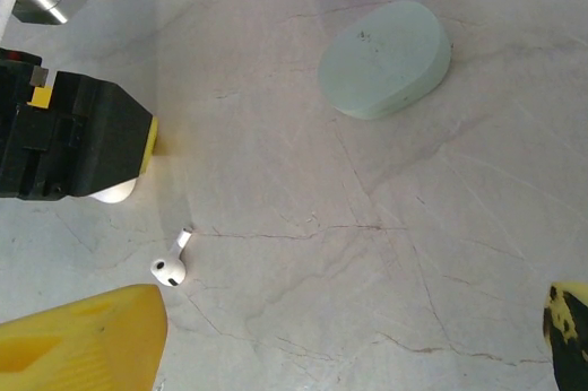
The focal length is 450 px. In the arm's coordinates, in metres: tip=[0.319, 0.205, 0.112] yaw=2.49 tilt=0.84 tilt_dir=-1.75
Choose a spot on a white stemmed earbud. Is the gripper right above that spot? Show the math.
White stemmed earbud: at (169, 270)
Going straight down, the gripper lands at: (465, 283)
Offset right in the picture ≈ -0.156 m
Offset up in the picture ≈ 0.005 m
Picture right, in the arm's axes = (cos(yaw), sin(yaw)) = (cos(2.49), sin(2.49)) = (-0.795, 0.606)
Picture up, in the arm's axes = (-sin(yaw), cos(yaw)) = (-0.606, -0.795)
Move = offset right * picture right + offset up * picture up = -0.156 * (-0.795, 0.606) + 0.005 * (-0.606, -0.795) = (0.121, -0.099) m
Goal = tip + move = (0.319, 0.205) + (0.121, -0.099) = (0.440, 0.106) m
Length of the move = sqrt(0.121^2 + (-0.099)^2) = 0.156 m
Lined up (within 0.02 m)? 0.156 >= 0.02, so no
